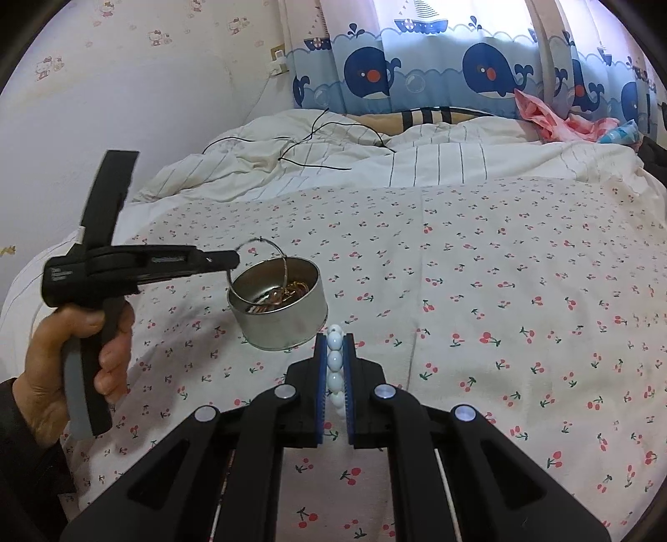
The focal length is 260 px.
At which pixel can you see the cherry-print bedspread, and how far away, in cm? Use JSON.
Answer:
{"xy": [500, 292], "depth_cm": 21.5}

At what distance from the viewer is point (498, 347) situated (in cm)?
17.0

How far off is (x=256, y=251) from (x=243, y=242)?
60 mm

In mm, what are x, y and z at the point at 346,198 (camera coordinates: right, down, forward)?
(23, -161, 493)

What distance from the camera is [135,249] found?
0.123m

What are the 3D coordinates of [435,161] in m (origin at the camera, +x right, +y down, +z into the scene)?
(0.231, -0.271, 0.513)

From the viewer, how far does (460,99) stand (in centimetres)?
70.8

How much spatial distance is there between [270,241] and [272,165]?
1.632ft

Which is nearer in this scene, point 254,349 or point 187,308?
point 254,349

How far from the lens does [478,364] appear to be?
163 millimetres

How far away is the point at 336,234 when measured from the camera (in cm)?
39.6

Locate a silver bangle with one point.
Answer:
[267,267]

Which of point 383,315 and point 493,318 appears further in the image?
point 383,315

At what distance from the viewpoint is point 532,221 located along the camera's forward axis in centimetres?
29.1

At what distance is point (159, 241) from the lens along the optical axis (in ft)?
1.490

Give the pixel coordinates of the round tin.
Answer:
(277, 308)

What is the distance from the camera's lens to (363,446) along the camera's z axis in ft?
0.210

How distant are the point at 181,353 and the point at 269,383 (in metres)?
0.130
